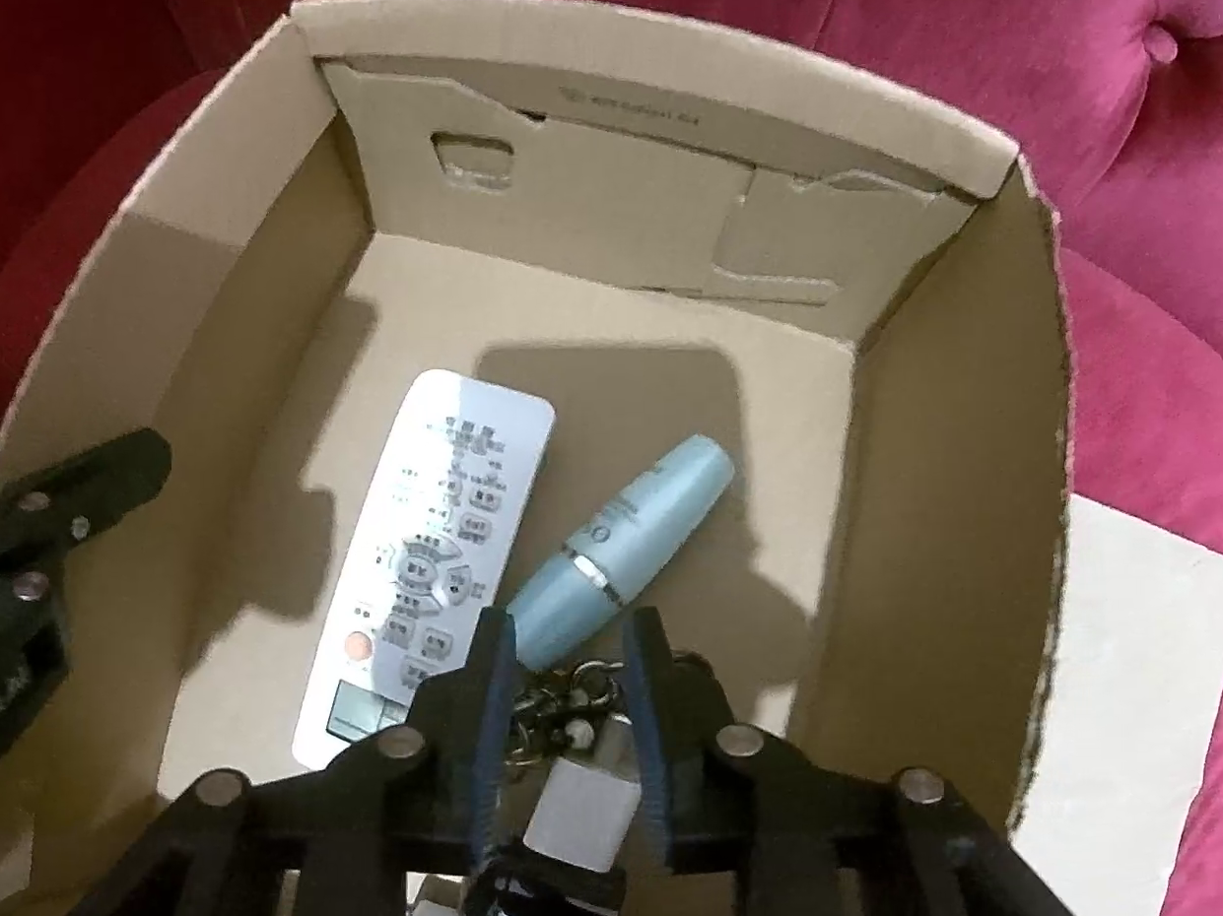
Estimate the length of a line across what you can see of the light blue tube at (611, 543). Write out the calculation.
Real size: about 2.5 cm
Endpoints: (590, 520), (648, 584)
Size in the image = sqrt((648 - 590)^2 + (584 - 520)^2) = 86 px
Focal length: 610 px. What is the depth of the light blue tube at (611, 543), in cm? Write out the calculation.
Depth = focal length * real size / size in the image = 610 * 2.5 / 86 = 17.7 cm
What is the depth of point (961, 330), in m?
0.136
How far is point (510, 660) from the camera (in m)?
0.110
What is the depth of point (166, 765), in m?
0.168
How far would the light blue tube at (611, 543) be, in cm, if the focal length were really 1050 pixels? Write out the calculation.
Depth = focal length * real size / size in the image = 1050 * 2.5 / 86 = 30.5 cm
